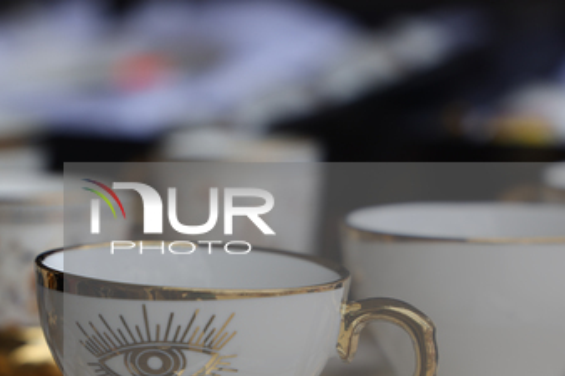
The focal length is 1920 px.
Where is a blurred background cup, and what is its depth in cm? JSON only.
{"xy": [4, 293], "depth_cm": 65.3}
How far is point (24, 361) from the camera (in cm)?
64.2
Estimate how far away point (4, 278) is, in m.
0.652
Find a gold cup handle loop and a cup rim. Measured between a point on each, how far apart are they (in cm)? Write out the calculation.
Gold cup handle loop: pixel (346, 355), depth ≈ 48.3 cm
Cup rim: pixel (178, 291), depth ≈ 45.8 cm
Difference in the image plane ≈ 4.6 cm
Depth difference = 48.3 - 45.8 = 2.5 cm
Distance = √(difference in the image plane² + depth difference²) = √(4.6² + 2.5²) = 5.2 cm
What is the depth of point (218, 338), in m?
0.463
